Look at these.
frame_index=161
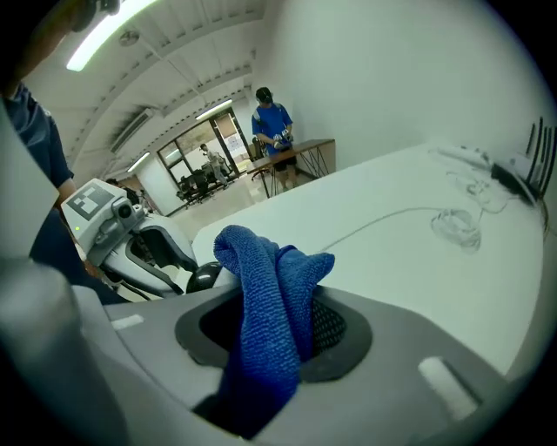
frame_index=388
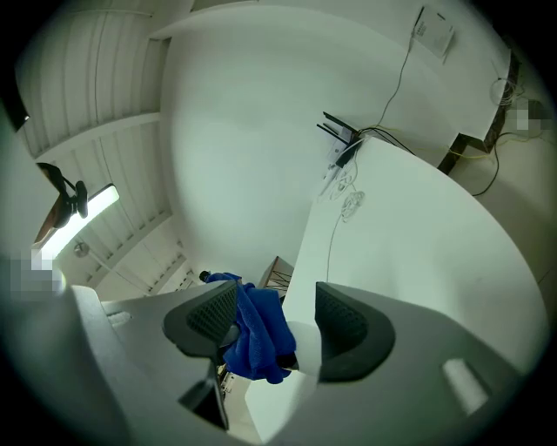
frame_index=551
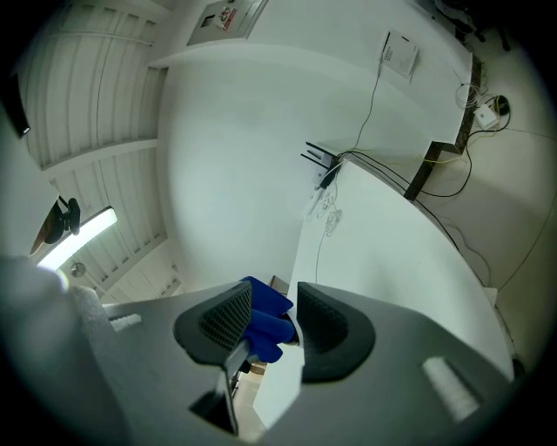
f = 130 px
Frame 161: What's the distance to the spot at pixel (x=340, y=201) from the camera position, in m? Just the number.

0.30

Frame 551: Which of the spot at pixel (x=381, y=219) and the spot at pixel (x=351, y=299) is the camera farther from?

spot at pixel (x=381, y=219)

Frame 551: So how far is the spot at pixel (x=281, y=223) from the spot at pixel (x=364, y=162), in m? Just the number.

0.79

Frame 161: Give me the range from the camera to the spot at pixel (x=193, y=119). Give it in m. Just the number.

3.11

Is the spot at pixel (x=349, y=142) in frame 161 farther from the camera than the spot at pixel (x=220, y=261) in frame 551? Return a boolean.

False

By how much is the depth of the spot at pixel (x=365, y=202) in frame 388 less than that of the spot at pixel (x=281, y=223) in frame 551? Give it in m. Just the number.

0.87

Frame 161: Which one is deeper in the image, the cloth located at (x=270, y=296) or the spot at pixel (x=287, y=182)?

spot at pixel (x=287, y=182)

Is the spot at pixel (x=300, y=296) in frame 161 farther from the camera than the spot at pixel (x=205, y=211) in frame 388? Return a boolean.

False

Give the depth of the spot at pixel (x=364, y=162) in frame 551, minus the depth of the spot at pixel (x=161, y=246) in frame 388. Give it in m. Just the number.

-1.48

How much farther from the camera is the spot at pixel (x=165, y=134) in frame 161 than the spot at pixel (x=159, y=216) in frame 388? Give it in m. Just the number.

1.24

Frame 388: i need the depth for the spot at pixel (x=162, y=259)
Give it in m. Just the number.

2.25

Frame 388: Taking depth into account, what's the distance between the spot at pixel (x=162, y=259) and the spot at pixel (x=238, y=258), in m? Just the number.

1.98

